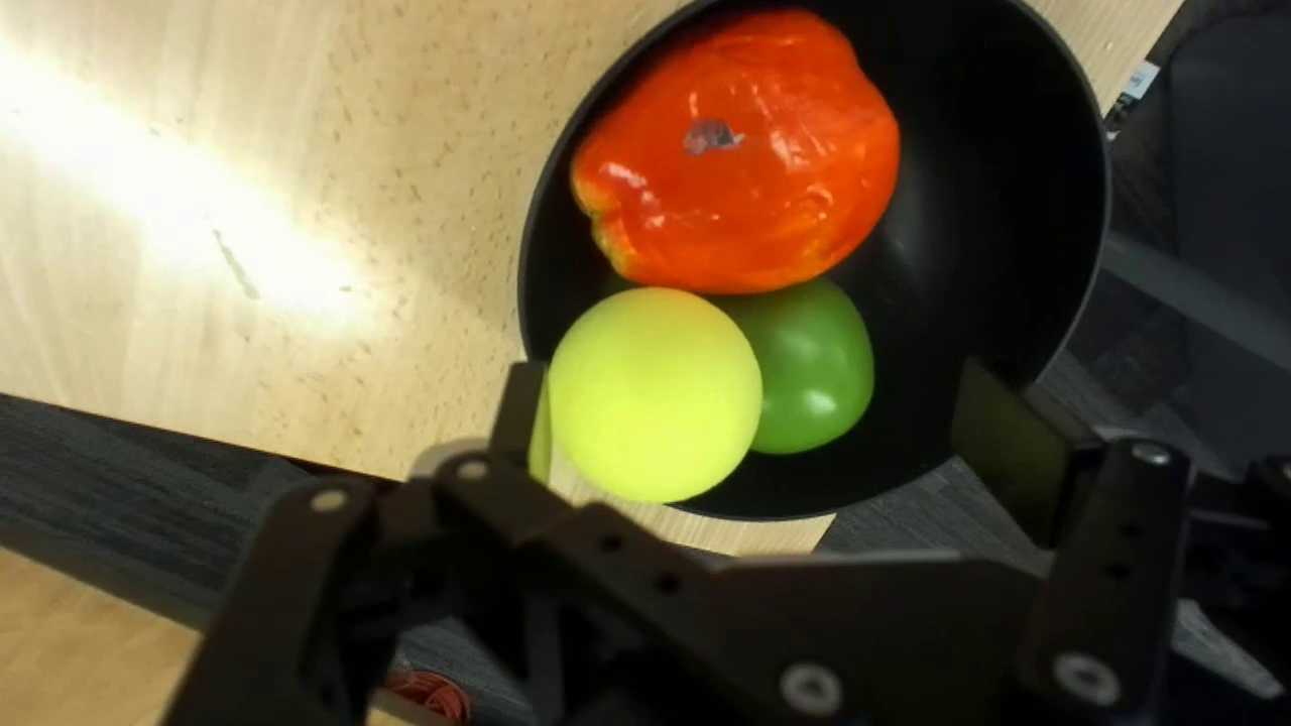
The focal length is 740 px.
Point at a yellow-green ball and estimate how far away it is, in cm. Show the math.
Pixel: (652, 376)
Edges: (654, 288), (654, 501)
Size in the image = 501 − 288 = 213 px
Actual size ≈ 5.6 cm
Depth = focal length × actual size / size in the image = 740 × 5.6 / 213 = 19.5 cm
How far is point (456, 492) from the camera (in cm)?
10.4
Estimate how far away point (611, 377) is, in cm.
18.6
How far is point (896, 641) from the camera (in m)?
0.08
